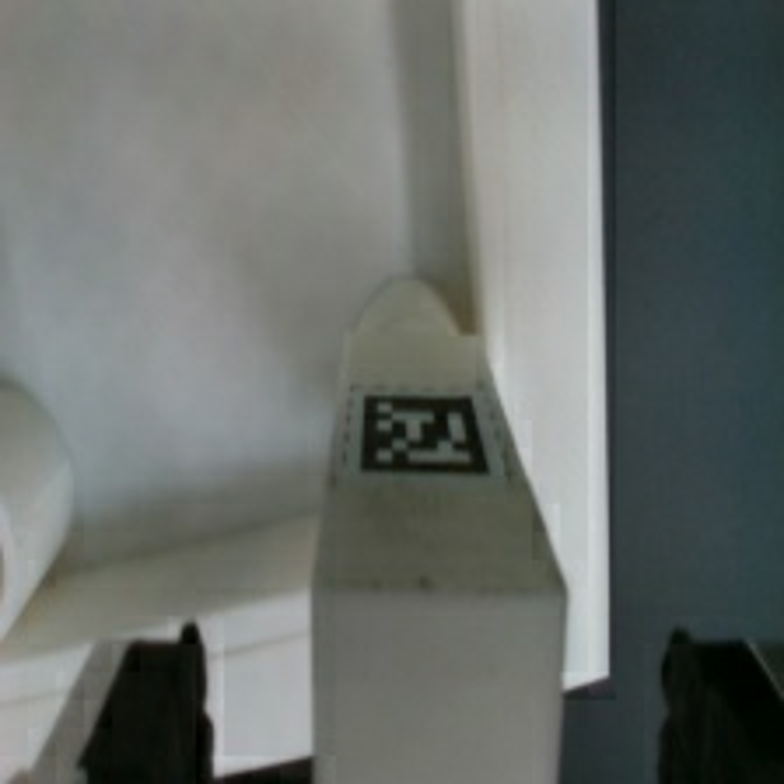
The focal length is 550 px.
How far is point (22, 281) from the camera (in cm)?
14.8
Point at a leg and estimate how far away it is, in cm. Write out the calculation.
Location: (435, 526)
Edges: (320, 532), (547, 532)
Size in the image = 547 − 320 = 227 px
True size ≈ 3.1 cm
Distance from the camera = focal length × true size ÷ size in the image = 550 × 3.1 ÷ 227 = 7.5 cm
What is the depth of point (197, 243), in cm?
14.6
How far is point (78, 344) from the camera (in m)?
0.151
